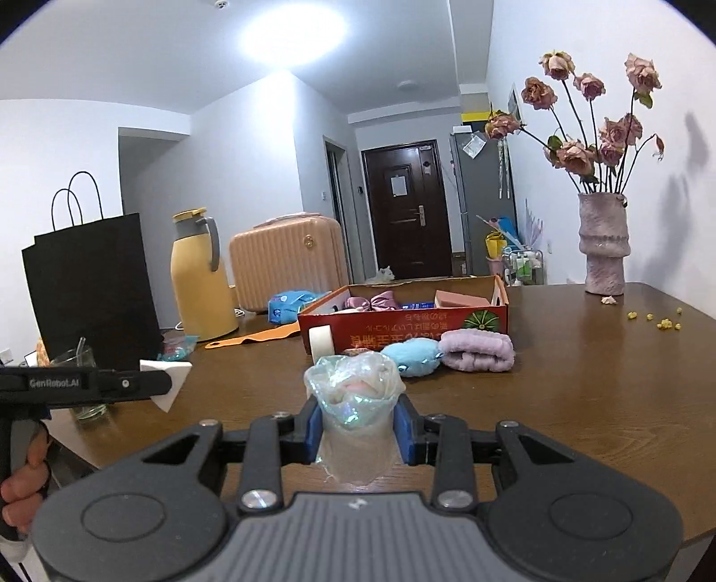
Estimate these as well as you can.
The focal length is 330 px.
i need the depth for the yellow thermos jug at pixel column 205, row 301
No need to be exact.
Its depth is about 71 cm.
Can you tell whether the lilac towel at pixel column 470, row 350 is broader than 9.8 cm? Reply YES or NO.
NO.
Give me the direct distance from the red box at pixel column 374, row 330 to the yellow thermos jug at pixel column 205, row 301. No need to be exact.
The distance is about 43 cm.
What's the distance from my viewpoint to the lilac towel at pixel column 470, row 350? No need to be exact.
It's about 40 cm away.
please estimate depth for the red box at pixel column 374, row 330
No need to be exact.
Close to 50 cm.
